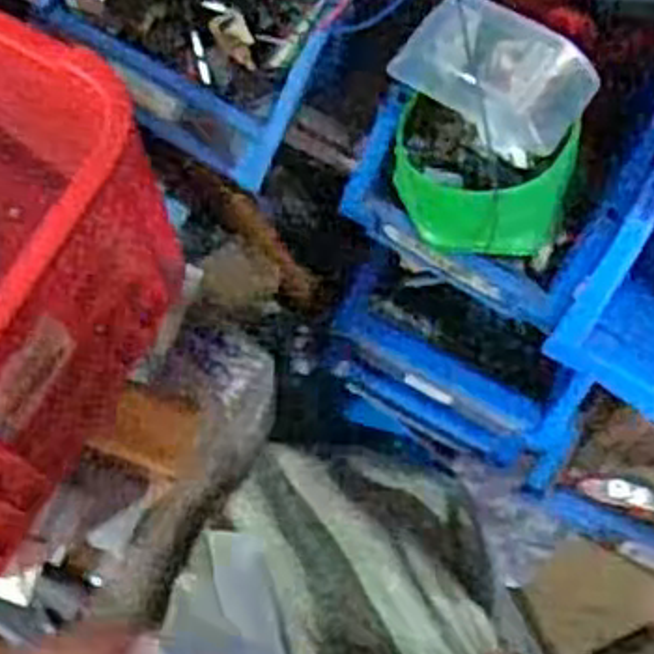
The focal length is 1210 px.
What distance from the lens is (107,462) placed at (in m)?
1.01

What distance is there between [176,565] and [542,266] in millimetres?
479

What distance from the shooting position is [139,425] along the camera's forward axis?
102.8 centimetres

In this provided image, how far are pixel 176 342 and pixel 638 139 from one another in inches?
18.58

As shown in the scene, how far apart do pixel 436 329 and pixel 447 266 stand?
292 millimetres

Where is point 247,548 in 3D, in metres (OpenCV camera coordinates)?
(-0.071, 0.195, 1.082)

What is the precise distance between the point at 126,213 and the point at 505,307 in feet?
0.87

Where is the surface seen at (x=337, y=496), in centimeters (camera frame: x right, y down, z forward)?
(0.9, 15.0, 108.9)

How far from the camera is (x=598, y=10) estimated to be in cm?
72.5

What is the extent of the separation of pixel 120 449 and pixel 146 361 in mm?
80

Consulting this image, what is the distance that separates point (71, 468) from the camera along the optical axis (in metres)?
0.98

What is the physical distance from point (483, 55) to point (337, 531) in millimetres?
515

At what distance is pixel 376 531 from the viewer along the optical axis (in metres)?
1.07

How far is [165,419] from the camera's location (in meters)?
1.04

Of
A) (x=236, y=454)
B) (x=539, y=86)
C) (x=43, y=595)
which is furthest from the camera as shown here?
(x=236, y=454)

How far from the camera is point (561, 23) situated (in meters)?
0.74

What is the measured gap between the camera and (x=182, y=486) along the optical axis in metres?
1.07

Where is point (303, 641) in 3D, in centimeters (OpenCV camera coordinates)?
(-2.0, 26.1, 102.5)

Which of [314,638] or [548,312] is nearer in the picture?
[548,312]

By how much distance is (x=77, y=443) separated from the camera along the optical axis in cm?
98.0

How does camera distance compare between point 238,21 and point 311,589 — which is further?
point 311,589

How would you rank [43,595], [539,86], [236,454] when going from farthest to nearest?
[236,454] → [43,595] → [539,86]

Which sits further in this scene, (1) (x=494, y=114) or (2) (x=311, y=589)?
(2) (x=311, y=589)
